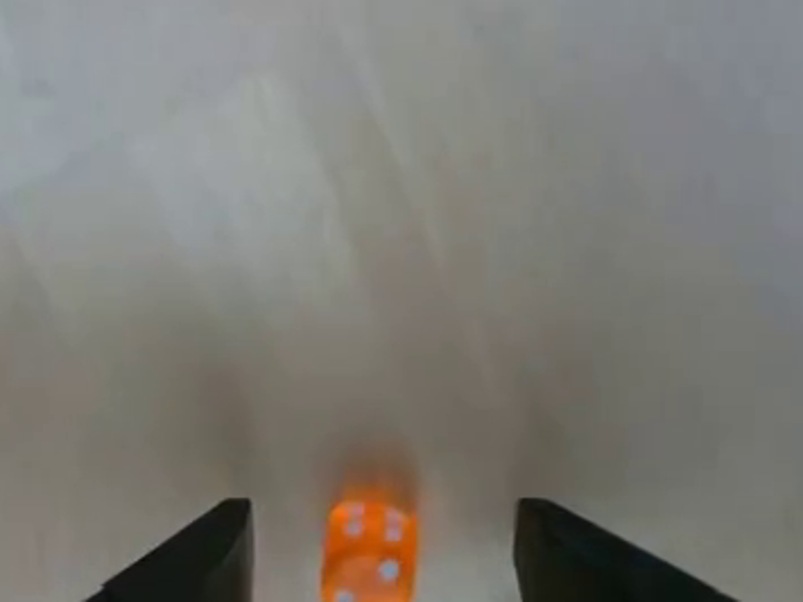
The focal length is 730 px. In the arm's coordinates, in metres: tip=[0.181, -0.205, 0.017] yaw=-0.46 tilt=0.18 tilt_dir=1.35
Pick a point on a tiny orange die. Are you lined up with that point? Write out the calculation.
Tiny orange die: at (367, 555)
Where the gripper would land: (377, 531)
Gap right in the image ≈ -0.002 m
Gap up in the image ≈ -0.001 m
Image right, in the arm's axes = (cos(yaw), sin(yaw)) = (cos(-0.46), sin(-0.46)) = (0.896, -0.444)
Image up, in the arm's axes = (-sin(yaw), cos(yaw)) = (0.444, 0.896)
Move = gap right × image right + gap up × image up = -0.002 × (0.896, -0.444) + (-0.001) × (0.444, 0.896) = (-0.002, 0.000) m
New position = tip + move = (0.181, -0.205) + (-0.002, 0.000) = (0.179, -0.205) m
Length of the move = √((-0.002)² + 0.000²) = 0.002 m
Lined up (within 0.02 m)? 0.002 < 0.02, so yes
